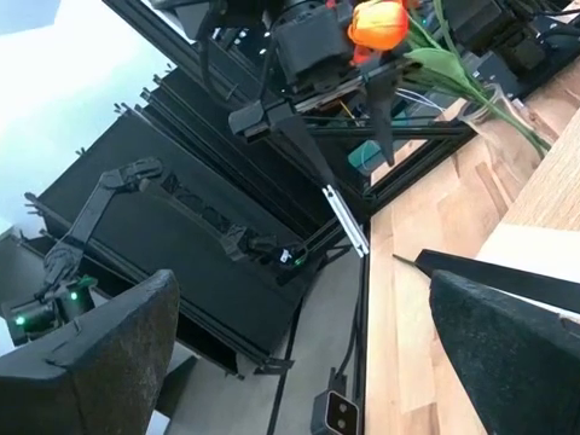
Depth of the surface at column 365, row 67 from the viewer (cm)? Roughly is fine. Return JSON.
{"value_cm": 34}

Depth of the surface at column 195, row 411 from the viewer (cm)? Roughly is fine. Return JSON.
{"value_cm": 315}

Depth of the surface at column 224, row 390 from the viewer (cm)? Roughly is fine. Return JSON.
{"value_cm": 296}

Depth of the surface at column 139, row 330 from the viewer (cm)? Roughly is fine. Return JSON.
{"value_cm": 8}

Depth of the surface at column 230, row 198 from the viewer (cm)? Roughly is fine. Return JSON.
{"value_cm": 275}

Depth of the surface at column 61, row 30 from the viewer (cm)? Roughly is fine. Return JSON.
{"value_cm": 315}

